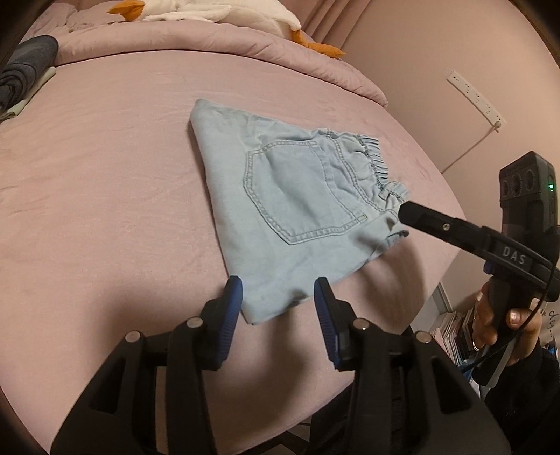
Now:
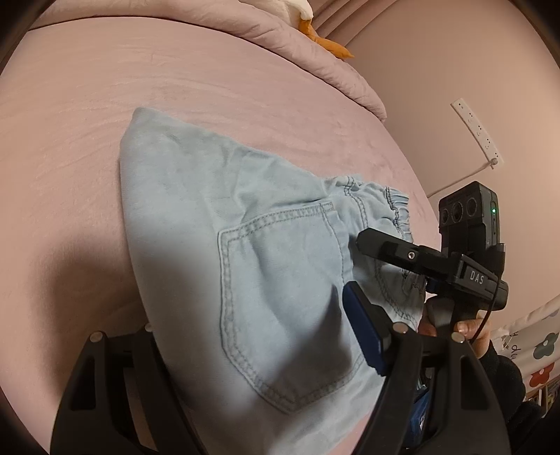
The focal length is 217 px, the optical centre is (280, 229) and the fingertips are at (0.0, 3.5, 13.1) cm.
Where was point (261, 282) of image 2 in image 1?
[271, 171]
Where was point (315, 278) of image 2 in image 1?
[302, 169]
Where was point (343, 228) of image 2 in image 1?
[323, 154]
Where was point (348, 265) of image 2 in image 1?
[329, 175]
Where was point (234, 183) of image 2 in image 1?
[253, 131]
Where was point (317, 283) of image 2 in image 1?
[303, 171]
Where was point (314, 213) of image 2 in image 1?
[303, 144]
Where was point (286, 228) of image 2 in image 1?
[283, 147]
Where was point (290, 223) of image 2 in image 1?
[286, 145]
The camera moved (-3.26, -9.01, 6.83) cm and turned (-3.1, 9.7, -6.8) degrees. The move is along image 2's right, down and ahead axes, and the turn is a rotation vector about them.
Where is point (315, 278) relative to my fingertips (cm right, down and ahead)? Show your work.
Match in image 1: (302, 169)
Lens distortion: small
With the camera's turn undone = (302, 169) rotated by (3.1, -9.7, 6.8) degrees = (273, 157)
Shift in y = 157 - 278 = -121 px
Pixels from centre = 157 - 229 = -72 px
Depth = (focal length * move down - pixels from centre * move ahead) / shift = (217 * (-9.01) - (-72) * 6.83) / (-121) = (-1955.17 - (-491.76)) / (-121) = -1463.41 / (-121) = 12.1 cm
Right of the camera = (x - centre x) * depth / focal length = (315 - 280) * 12.1 / 217 = 2.0 cm
Down from the camera = (y - centre y) * depth / focal length = (278 - 229) * 12.1 / 217 = 2.7 cm
From the fingertips = (right, down, depth) - fingertips = (2.0, 2.7, 12.1) - (0.0, 3.5, 13.1) = (2.0, -0.8, -1.0) cm
Between the fingers? yes
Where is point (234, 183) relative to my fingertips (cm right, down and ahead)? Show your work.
Match in image 1: (253, 131)
Lens distortion: too large to triangulate
Depth by eye ~ 11.1 cm
Right of the camera = (x - centre x) * depth / focal length = (234 - 280) * 11.1 / 217 = -2.4 cm
Down from the camera = (y - centre y) * depth / focal length = (183 - 229) * 11.1 / 217 = -2.4 cm
From the fingertips = (right, down, depth) - fingertips = (-2.4, -2.4, 11.1) - (0.0, 3.5, 13.1) = (-2.4, -5.9, -2.0) cm
Between the fingers? no
